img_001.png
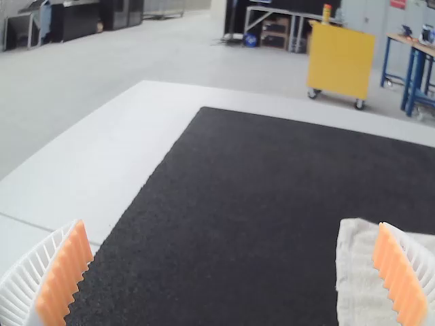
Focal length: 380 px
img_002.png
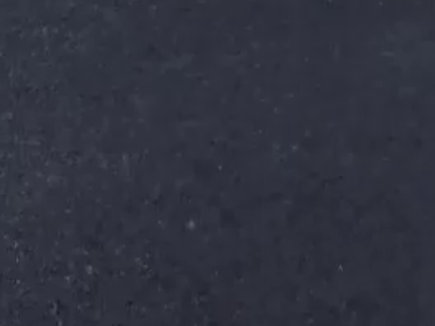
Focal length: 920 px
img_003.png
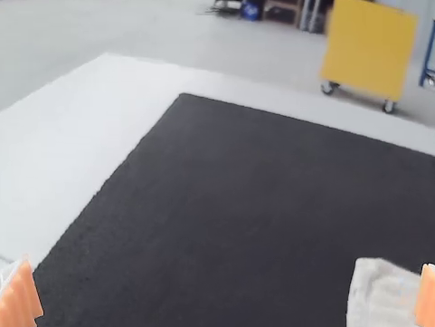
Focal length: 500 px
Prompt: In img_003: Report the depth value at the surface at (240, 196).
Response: 0.586 metres

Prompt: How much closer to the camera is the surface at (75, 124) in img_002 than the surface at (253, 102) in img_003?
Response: 0.693 metres

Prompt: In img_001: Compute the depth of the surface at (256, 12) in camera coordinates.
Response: 6.701 metres

